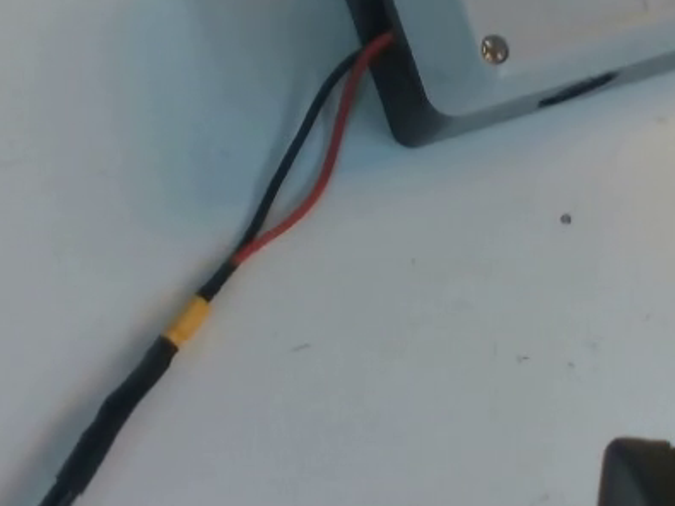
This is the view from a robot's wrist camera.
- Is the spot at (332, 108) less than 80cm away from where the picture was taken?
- Yes.
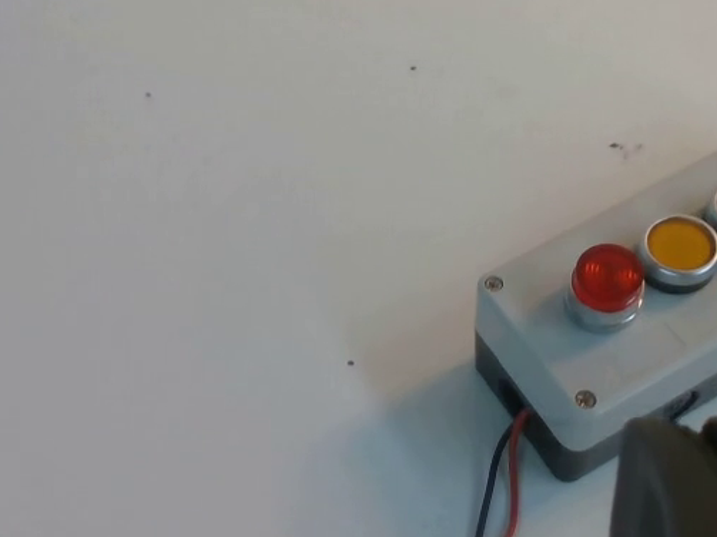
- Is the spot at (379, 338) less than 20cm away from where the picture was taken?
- No.
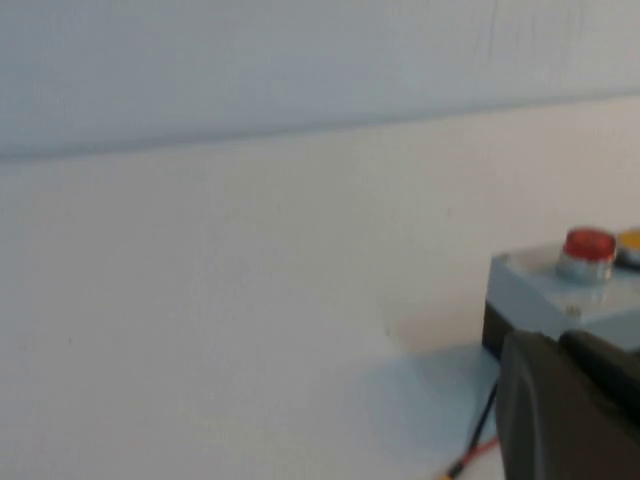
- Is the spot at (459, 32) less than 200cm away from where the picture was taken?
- Yes.
